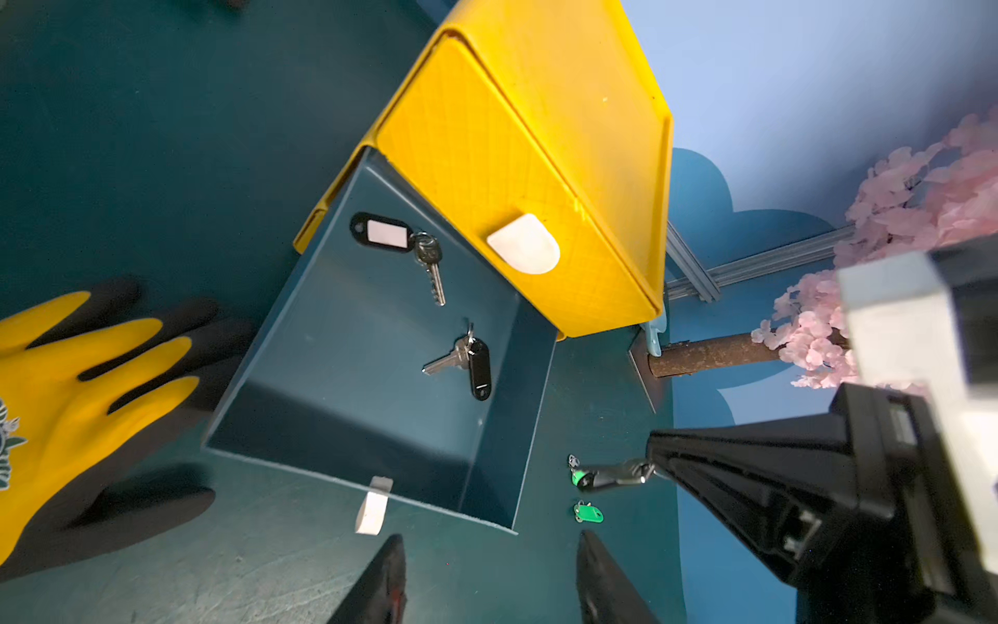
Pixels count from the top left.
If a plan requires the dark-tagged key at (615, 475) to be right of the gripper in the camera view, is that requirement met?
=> yes
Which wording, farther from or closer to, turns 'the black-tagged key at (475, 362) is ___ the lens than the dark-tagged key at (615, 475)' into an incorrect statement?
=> closer to
